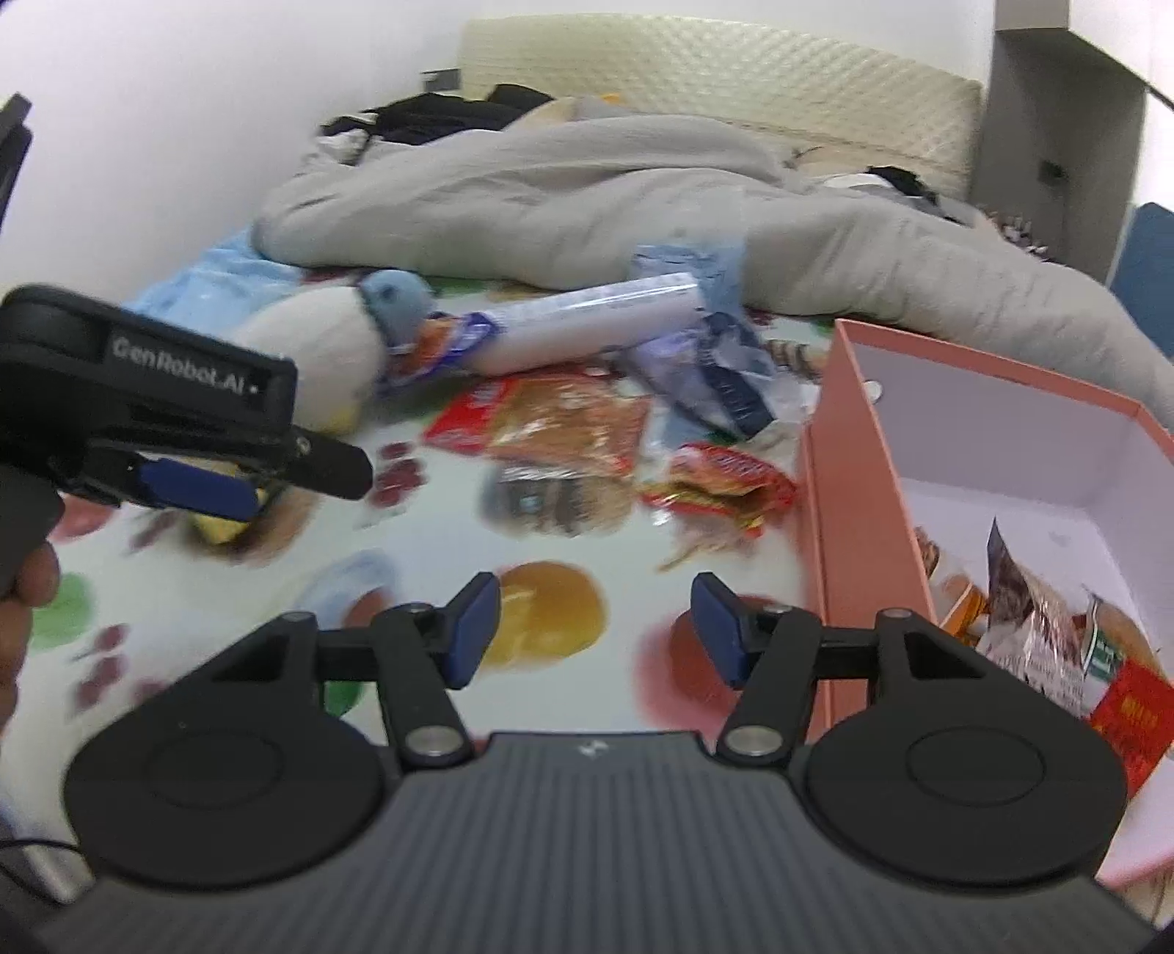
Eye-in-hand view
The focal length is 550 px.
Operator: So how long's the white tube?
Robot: 19.1cm
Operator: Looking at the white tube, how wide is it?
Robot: 5.8cm
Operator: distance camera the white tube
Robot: 45.3cm
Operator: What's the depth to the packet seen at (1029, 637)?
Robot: 17.8cm
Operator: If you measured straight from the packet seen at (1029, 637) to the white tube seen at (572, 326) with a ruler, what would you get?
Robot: 39.9cm
